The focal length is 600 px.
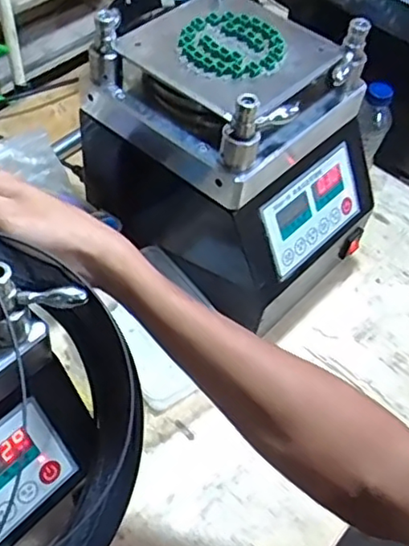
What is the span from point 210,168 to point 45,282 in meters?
0.21

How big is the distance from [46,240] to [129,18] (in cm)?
94.7

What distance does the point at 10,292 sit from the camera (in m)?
0.40

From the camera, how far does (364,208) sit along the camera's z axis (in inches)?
29.03

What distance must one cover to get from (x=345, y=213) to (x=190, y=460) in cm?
32.9

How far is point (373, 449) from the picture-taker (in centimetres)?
38.9

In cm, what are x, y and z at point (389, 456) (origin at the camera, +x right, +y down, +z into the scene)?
(11.7, 11.7, 38.6)

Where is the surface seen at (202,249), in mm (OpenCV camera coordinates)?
(-4, -30, 809)

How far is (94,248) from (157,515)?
31.8 centimetres

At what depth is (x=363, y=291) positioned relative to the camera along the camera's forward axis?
2.661 ft

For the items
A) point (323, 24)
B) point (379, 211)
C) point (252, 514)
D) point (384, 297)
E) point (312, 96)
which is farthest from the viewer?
point (323, 24)

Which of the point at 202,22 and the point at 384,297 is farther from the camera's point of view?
the point at 384,297

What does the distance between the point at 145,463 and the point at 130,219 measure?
1.070 feet

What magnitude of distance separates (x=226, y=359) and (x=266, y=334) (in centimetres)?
34.2

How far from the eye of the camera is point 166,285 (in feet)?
1.36

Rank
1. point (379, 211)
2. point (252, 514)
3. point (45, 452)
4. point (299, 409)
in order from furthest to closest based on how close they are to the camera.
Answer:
point (379, 211) → point (252, 514) → point (45, 452) → point (299, 409)

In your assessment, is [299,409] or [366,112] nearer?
[299,409]

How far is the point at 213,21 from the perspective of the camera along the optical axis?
0.63 meters

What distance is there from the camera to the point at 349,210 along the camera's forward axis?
71.2 cm

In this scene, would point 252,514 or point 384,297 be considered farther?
point 384,297

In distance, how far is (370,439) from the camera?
39.2 cm

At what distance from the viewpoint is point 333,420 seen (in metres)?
0.40

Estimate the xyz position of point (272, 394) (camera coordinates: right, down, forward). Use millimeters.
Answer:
(46, 82, 405)
